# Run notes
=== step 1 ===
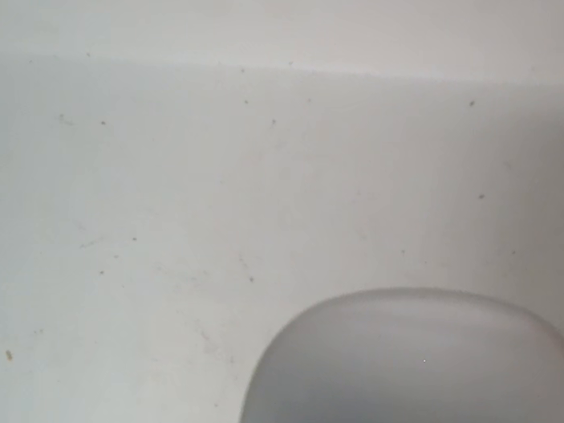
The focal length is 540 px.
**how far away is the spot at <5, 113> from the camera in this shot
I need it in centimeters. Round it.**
19 cm

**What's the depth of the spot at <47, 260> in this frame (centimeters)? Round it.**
18 cm

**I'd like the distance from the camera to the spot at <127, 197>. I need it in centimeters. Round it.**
18 cm

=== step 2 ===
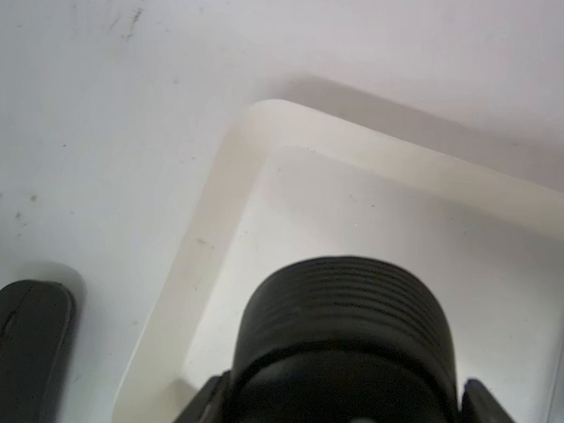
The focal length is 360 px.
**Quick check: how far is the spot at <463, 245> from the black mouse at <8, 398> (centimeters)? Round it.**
27 cm

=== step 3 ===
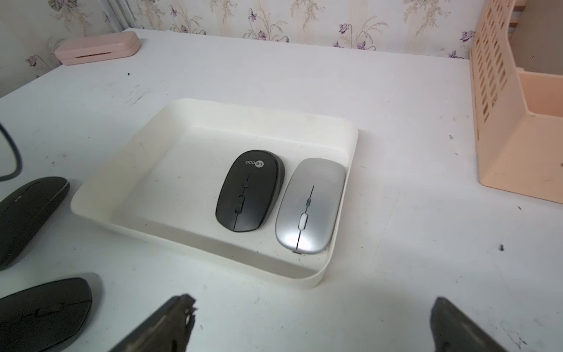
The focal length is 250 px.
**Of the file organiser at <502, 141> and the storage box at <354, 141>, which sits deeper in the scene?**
the storage box

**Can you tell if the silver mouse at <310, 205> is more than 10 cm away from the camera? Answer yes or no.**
yes

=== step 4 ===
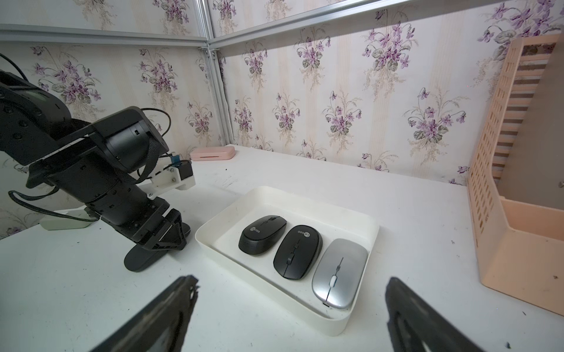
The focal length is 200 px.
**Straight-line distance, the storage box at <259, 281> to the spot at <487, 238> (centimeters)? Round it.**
31 cm

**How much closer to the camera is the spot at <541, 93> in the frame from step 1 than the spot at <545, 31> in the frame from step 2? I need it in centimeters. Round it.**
6 cm

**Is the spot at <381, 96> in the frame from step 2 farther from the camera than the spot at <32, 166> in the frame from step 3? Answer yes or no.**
no

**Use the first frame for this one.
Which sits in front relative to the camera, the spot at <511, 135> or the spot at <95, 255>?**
the spot at <511, 135>

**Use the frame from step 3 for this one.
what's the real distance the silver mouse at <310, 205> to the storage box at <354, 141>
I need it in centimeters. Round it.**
10 cm

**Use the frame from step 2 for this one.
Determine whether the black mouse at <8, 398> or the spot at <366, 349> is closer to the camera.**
the spot at <366, 349>

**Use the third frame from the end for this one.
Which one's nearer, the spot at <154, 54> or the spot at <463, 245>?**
the spot at <463, 245>

